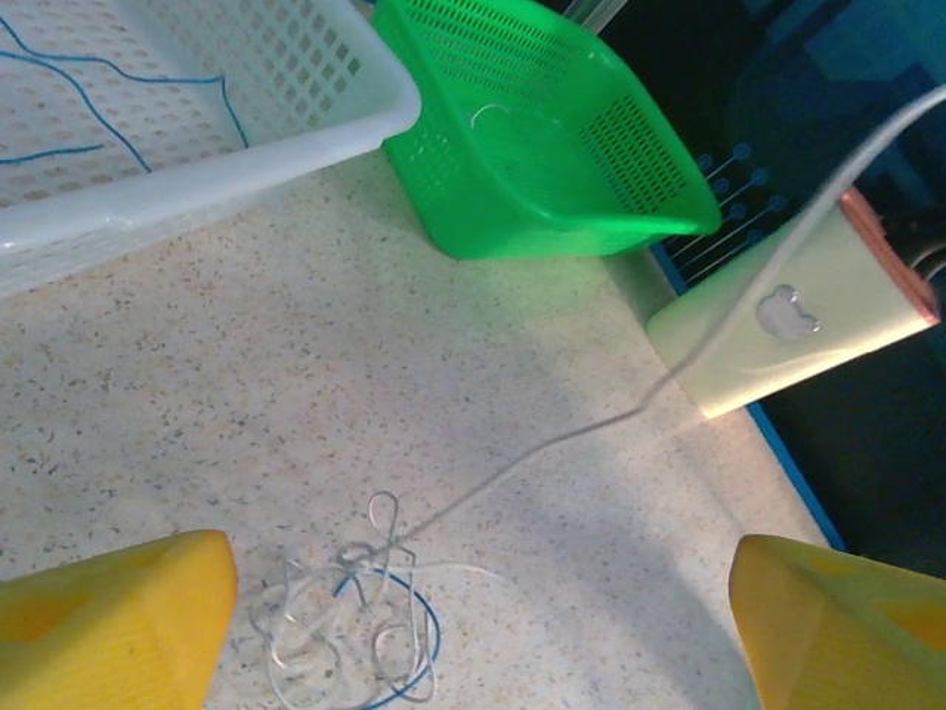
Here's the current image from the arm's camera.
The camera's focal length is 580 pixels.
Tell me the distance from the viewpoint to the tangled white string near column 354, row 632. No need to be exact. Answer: 263 mm.
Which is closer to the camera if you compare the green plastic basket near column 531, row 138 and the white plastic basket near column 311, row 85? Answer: The white plastic basket.
